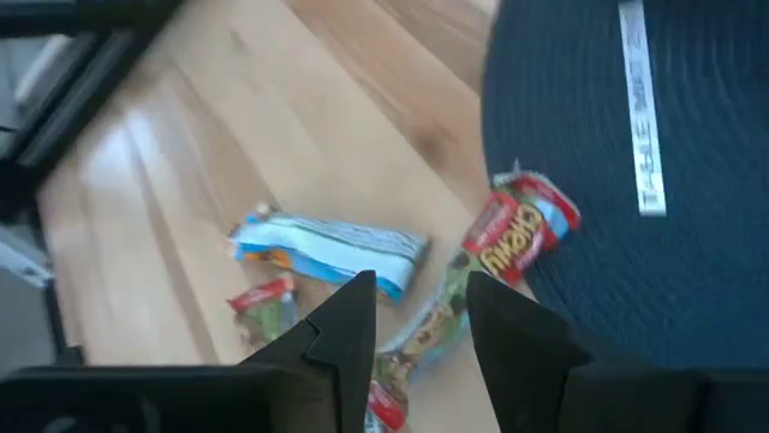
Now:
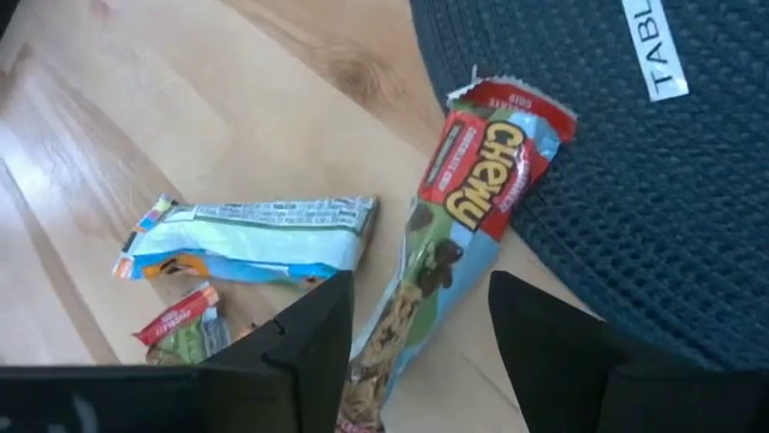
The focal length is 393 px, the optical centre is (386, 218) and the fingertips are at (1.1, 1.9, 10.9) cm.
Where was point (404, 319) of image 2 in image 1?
[437, 328]
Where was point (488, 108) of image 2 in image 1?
[521, 193]
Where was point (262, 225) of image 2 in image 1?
[342, 241]
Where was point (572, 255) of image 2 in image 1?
[564, 308]
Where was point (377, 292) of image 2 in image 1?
[420, 304]
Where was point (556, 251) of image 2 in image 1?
[553, 302]
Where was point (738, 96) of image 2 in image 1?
[698, 225]
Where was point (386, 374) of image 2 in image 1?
[416, 364]
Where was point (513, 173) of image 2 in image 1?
[530, 243]
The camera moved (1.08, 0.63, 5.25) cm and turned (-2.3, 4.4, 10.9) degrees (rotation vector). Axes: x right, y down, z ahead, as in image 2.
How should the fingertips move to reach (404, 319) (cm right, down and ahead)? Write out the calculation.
In image 1: (437, 328)
Lens distortion: small, but the parallax is too slight for a reliable depth
Depth by eye ≈ 11.2 cm
Right of the camera = (x - centre x) * depth / focal length = (404 - 386) * 11.2 / 393 = 0.5 cm
Down from the camera = (y - centre y) * depth / focal length = (319 - 218) * 11.2 / 393 = 2.9 cm
From the fingertips = (right, down, depth) - fingertips = (0.5, 2.9, 11.2) - (1.1, 1.9, 10.9) = (-0.6, 1.0, 0.3) cm
Between the fingers? maybe
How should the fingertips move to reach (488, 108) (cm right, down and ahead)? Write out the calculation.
In image 1: (521, 193)
Lens distortion: small
Without the rotation = (521, 193) rotated by (2.3, -4.4, -10.9) degrees = (480, 156)
Shift in y = 156 - 108 = 48 px
Pixels from centre = 156 - 218 = -62 px
Depth = (focal length * move down - pixels from centre * move ahead) / shift = (393 * 0.63 - (-62) * 5.25) / 48 = (247.59 - (-325.5)) / 48 = 573.09 / 48 = 11.9 cm
Right of the camera = (x - centre x) * depth / focal length = (488 - 386) * 11.9 / 393 = 3.1 cm
Down from the camera = (y - centre y) * depth / focal length = (108 - 218) * 11.9 / 393 = -3.3 cm
From the fingertips = (right, down, depth) - fingertips = (3.1, -3.3, 11.9) - (1.1, 1.9, 10.9) = (2.0, -5.2, 1.0) cm
Between the fingers? no
